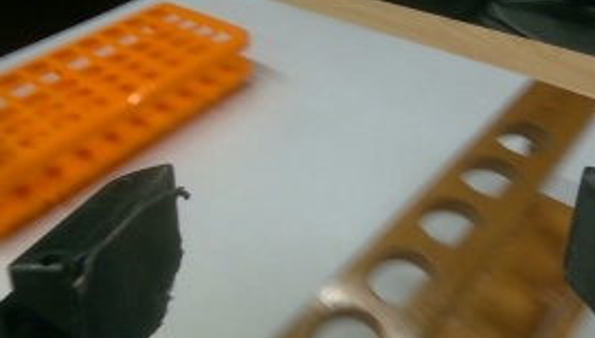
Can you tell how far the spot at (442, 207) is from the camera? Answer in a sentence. In camera coordinates, the spot at (442, 207) has a depth of 18cm.
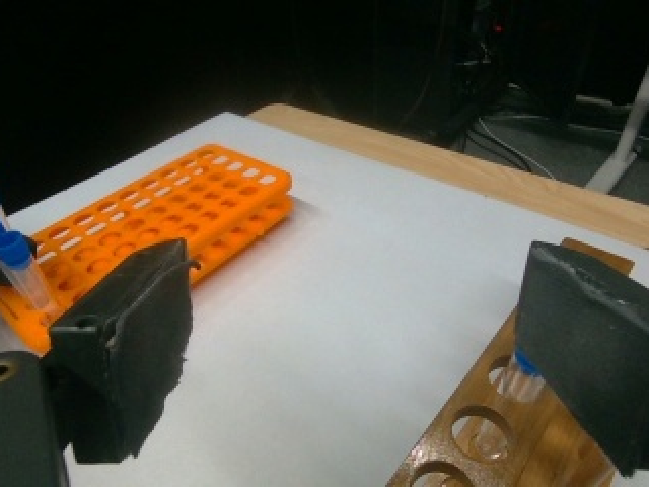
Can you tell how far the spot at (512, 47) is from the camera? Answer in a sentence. In camera coordinates, the spot at (512, 47) has a depth of 191cm.
